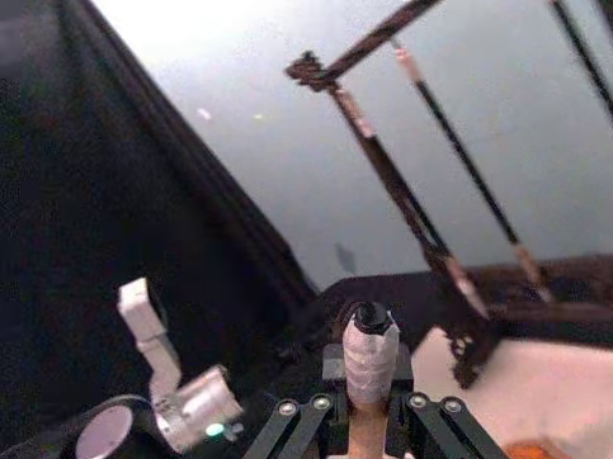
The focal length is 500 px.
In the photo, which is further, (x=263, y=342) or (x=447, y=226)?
(x=263, y=342)

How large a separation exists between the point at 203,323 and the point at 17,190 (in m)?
0.437

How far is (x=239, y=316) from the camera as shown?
111.8 centimetres

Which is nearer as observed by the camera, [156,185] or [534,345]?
[534,345]

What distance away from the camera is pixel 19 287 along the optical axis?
0.930 m

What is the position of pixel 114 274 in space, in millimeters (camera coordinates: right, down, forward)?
(-374, 87, 1013)

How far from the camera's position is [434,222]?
0.738m

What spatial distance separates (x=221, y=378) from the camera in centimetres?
50.6

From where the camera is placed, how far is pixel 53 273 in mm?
962

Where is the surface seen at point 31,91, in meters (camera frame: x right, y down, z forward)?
(-0.544, -0.274, 1.010)

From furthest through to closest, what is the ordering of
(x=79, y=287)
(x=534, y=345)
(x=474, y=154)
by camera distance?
(x=79, y=287) > (x=474, y=154) > (x=534, y=345)

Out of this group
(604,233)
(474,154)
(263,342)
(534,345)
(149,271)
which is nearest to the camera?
(534,345)

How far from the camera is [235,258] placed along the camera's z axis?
1143 millimetres

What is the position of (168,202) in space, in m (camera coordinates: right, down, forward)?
(-0.295, -0.060, 1.096)

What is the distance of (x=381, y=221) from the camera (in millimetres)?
842

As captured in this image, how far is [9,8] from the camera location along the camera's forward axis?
102.5 centimetres

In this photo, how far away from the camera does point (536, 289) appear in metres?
0.409

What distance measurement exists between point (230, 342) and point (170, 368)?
2.079ft

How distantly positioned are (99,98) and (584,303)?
1.007 m

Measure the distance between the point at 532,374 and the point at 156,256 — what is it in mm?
796

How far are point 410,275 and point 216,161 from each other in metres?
0.531

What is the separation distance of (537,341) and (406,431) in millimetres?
415

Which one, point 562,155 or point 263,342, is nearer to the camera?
point 562,155
